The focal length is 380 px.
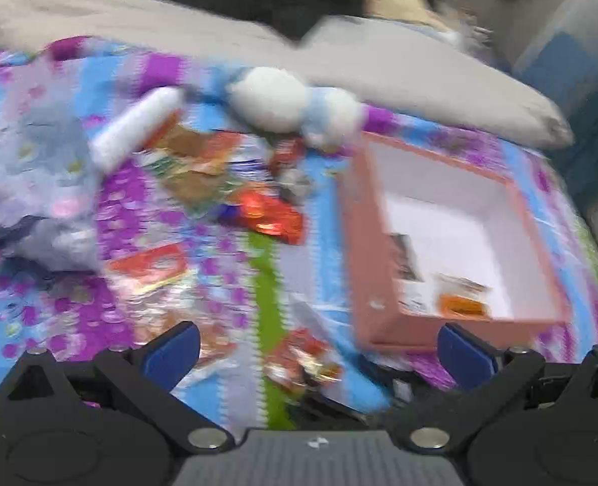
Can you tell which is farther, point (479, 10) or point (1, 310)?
point (479, 10)

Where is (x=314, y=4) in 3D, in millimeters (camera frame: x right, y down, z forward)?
(33, -638, 864)

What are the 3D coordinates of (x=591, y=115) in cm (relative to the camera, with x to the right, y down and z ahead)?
(200.1, -88.0, 190.4)

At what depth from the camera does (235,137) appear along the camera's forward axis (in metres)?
0.577

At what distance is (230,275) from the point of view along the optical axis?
48.9 centimetres

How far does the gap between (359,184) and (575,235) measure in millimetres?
798

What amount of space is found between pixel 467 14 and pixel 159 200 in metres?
2.238

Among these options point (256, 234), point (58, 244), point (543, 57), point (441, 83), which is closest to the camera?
point (58, 244)

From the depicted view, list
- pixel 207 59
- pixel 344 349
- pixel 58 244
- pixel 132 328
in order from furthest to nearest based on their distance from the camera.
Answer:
pixel 207 59, pixel 344 349, pixel 132 328, pixel 58 244

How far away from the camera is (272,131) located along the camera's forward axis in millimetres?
630

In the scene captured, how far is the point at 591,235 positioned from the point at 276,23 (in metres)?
2.487

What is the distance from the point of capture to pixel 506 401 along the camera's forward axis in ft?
0.222

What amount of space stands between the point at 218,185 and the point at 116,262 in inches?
7.33

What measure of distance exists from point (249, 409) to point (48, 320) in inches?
10.20

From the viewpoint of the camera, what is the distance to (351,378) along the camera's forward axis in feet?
1.517

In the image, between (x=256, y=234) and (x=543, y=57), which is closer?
(x=256, y=234)

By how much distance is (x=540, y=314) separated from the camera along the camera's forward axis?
538 millimetres

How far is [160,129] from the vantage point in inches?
21.99

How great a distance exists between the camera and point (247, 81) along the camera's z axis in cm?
59.2

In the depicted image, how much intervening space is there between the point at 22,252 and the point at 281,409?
34.8 centimetres

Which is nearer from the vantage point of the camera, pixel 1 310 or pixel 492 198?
pixel 1 310

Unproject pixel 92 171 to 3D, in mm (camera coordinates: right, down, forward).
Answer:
(-277, -94, 444)

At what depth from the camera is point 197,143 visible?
574mm
